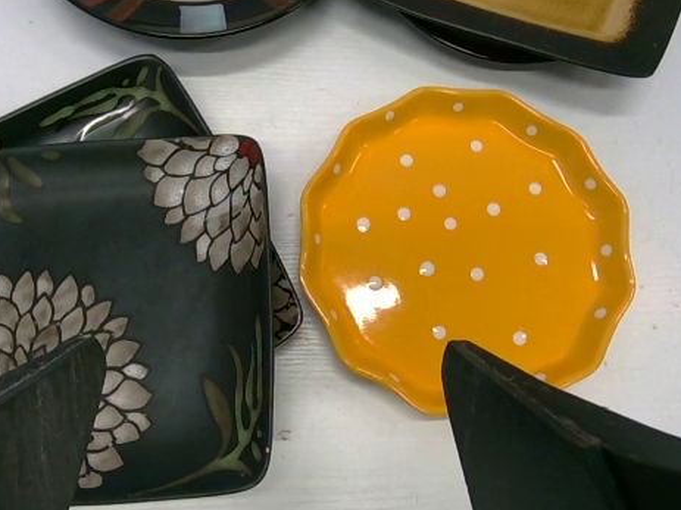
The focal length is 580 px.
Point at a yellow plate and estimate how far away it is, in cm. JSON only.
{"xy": [465, 218], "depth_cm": 34.1}
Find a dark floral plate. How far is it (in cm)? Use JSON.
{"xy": [131, 243], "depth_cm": 31.9}
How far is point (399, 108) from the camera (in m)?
0.339
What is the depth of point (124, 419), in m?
0.291
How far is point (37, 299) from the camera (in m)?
0.313
